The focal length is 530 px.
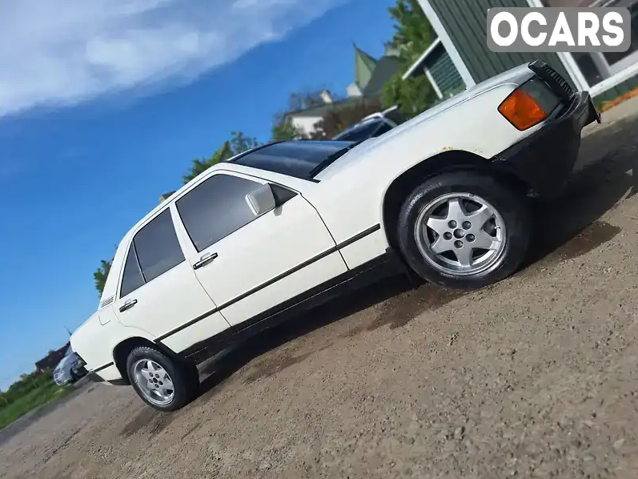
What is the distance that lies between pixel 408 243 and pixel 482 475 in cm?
176

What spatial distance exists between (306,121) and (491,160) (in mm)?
61233

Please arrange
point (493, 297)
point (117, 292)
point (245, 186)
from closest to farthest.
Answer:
1. point (493, 297)
2. point (245, 186)
3. point (117, 292)

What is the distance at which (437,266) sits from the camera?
3.54 metres

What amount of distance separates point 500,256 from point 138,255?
3.28m

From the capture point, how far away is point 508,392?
241 cm

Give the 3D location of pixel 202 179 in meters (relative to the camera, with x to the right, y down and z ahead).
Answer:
(-1.01, -0.52, 4.56)

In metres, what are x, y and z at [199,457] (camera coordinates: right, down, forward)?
(-0.81, 1.48, 3.57)

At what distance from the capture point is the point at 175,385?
194 inches

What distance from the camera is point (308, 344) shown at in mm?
4621

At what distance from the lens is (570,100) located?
3759 mm

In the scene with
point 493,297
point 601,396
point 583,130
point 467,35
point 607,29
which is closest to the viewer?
point 601,396

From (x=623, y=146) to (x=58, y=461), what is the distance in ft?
22.6

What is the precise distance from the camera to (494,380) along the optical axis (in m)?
2.55

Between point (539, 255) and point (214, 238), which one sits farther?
point (214, 238)

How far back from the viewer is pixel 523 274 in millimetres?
3493

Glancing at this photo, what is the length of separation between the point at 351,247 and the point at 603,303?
64.8 inches

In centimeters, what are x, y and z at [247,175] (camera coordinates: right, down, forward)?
(-58, -51, 425)

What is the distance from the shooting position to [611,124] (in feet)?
22.1

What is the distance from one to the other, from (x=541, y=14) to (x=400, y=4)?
14.9m

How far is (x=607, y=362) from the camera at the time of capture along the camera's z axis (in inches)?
89.7

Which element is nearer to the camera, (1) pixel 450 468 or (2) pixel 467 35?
(1) pixel 450 468
